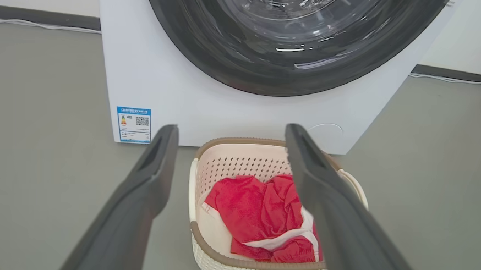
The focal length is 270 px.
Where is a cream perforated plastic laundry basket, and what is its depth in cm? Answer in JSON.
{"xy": [230, 157], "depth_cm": 58.1}
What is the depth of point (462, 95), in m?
1.280
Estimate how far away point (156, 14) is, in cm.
42.1
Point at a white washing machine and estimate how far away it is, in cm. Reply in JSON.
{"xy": [279, 3], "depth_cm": 48.6}
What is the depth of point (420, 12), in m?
0.461
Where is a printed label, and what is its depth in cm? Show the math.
Position in the image: (133, 117)
Opposite edges: (119, 125), (150, 125)
Apparent span = 150 - 119 = 31 px
True span ≈ 7.1 cm
Distance = focal length · true span / apparent span = 270 · 7.1 / 31 = 61.8 cm
